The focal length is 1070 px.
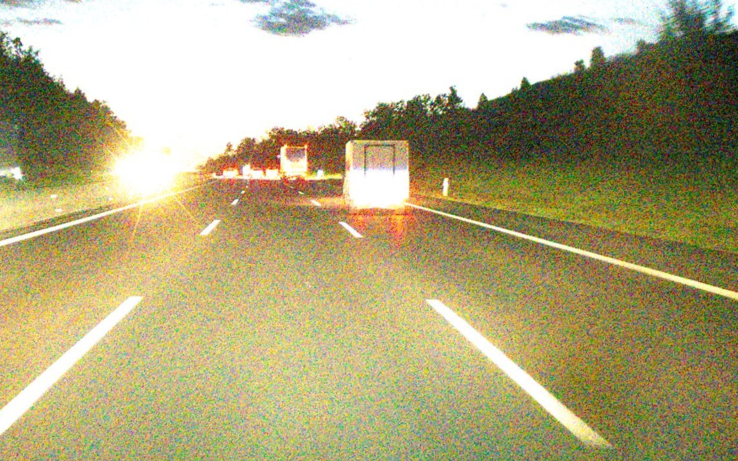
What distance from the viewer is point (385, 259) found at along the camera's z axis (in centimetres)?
1834

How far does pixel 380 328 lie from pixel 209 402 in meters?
3.47

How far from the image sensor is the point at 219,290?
1318 cm

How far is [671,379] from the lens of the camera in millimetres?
8047

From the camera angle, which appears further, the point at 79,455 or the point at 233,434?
the point at 233,434

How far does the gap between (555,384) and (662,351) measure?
6.06 ft

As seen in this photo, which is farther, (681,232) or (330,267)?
(681,232)

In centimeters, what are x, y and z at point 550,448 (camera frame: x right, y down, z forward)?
(102, 117, 619)

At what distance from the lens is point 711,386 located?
7.93m

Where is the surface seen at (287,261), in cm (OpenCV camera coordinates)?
(-132, 47, 1719)

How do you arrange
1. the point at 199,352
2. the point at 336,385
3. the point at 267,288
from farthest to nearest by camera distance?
the point at 267,288 → the point at 199,352 → the point at 336,385

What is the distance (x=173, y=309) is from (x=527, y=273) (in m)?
6.20

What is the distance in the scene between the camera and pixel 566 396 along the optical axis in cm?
747

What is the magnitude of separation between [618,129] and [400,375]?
2000 inches

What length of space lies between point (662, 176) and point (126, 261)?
86.8 feet

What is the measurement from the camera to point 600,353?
9.19 m

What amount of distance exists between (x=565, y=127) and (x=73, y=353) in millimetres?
60667

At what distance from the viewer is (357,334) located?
32.6ft

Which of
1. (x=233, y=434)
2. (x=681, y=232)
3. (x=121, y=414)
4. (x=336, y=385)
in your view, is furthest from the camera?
(x=681, y=232)

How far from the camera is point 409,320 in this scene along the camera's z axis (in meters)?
11.0

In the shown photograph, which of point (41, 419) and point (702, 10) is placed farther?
point (702, 10)

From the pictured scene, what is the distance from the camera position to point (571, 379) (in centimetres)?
813

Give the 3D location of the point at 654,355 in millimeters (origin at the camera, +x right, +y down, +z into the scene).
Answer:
(2364, 987, 9142)
